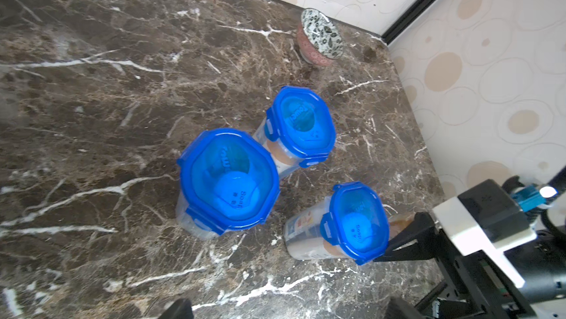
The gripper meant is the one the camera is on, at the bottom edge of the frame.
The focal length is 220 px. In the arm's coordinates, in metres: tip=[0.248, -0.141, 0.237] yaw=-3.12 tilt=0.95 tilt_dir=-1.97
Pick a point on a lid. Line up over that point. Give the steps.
Lid: at (229, 177)
Spot straight below the gripper: (199, 288)
Offset right in the picture ≈ -0.011 m (measured in the arm's xy plane; from this camera angle, the point appears right of the landing spot)
Offset up in the picture ≈ 0.086 m
Picture right, in the arm's axes = (cos(yaw), sin(yaw)) = (cos(-3.12), sin(-3.12)) = (-1.000, -0.022)
Picture up, in the arm's axes = (-sin(yaw), cos(yaw)) = (0.022, -1.000)
Move = offset right × picture right + offset up × picture up = -0.011 × (-1.000, -0.022) + 0.086 × (0.022, -1.000) = (0.013, -0.086) m
Target = tip + move = (0.248, -0.141) + (0.013, -0.086) = (0.261, -0.227) m
Distance to move = √(0.013² + (-0.086)²) = 0.087 m
Lined up before moving (within 0.02 m)? 0.087 ≥ 0.02, so no
